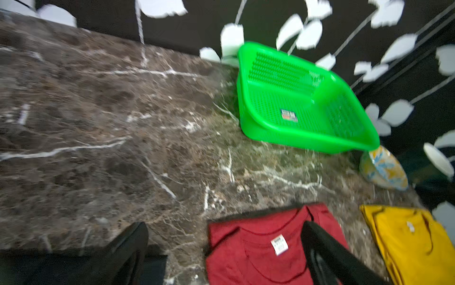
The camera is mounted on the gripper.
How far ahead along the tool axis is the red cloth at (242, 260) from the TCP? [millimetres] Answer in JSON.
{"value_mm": 75}
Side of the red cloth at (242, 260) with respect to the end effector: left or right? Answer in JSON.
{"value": "right"}
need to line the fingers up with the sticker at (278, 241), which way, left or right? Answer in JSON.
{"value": "right"}
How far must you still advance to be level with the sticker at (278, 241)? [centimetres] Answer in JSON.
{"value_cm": 10.7}
